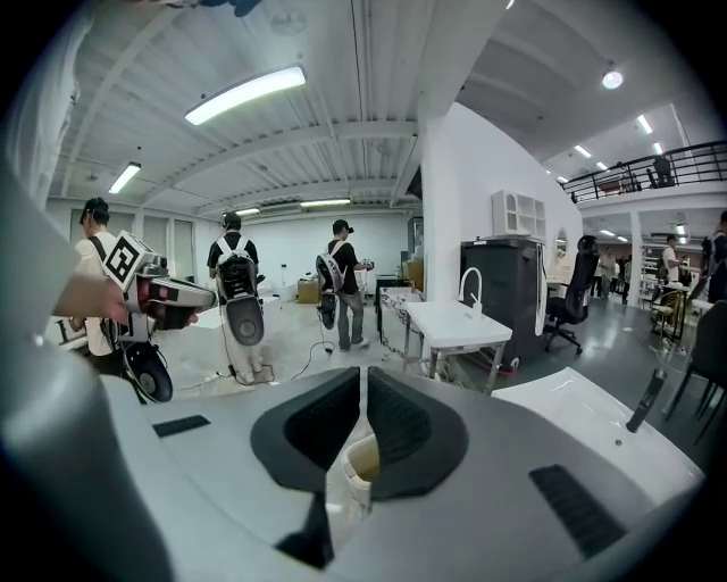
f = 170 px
What's the z-distance of pixel [503, 159] from the camera? I need it in cm. A rough figure will do. Don't use digits.
Two hundred six centimetres
Give the depth of pixel [322, 257] relative to the camera. I need it in cm. A rough figure will do. Don't use digits.
One hundred seventy-seven centimetres
the depth at pixel [300, 130]? I need it in cm. A rough figure will do. Don't use digits.
One hundred sixty-eight centimetres
Give me the range from the camera to pixel [325, 277]. I need it in cm. A rough figure will do. Don't use digits.
One hundred eighty-four centimetres
How far off is pixel [322, 257] from pixel [484, 152]? I need it in cm. A rough figure will do. Don't use digits.
Three hundred five centimetres
Please give distance of pixel [503, 159] from pixel [237, 230]. I need it in cm. A rough figure will do. Don't use digits.
Four hundred two centimetres
